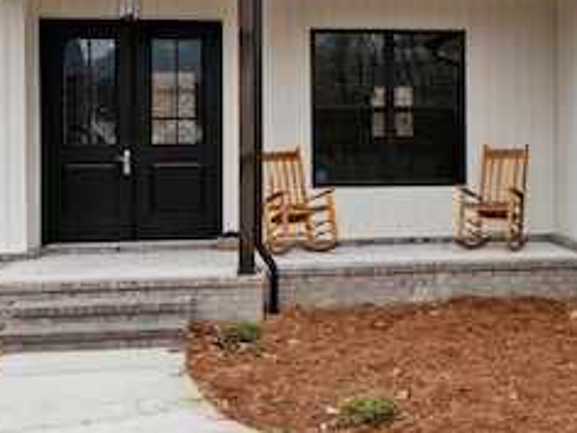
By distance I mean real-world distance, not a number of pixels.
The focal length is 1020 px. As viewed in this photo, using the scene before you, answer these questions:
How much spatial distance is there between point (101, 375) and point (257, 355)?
98 centimetres

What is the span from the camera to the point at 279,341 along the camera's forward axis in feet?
23.3

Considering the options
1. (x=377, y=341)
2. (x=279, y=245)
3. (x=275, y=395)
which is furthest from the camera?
(x=279, y=245)

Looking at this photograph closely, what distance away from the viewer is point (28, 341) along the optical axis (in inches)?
280

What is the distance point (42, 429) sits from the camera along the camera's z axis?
5.40 metres

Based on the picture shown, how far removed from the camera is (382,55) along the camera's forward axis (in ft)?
30.0

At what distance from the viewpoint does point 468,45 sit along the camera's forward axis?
9098 mm

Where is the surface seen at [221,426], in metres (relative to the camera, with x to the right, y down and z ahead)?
(-0.32, 1.04, 5.31)

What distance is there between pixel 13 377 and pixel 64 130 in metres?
3.43

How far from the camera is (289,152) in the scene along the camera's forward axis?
29.6ft

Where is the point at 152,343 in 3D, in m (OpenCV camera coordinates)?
(-0.87, 0.83, 7.09)

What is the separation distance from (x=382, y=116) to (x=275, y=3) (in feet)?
4.55

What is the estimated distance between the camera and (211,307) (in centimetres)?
755

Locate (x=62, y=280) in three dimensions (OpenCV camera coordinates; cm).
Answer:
(-156, 43, 760)

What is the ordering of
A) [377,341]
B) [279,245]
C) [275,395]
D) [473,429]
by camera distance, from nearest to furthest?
[473,429]
[275,395]
[377,341]
[279,245]

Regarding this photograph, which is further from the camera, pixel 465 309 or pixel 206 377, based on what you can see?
pixel 465 309

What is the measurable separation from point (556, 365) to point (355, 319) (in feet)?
6.20

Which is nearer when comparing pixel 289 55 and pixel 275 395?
pixel 275 395

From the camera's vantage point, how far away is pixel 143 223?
9.37 meters

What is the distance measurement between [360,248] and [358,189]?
1.91 ft

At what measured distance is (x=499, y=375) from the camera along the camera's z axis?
5948mm

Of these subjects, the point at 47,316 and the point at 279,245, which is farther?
the point at 279,245

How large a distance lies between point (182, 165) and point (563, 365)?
4.36m
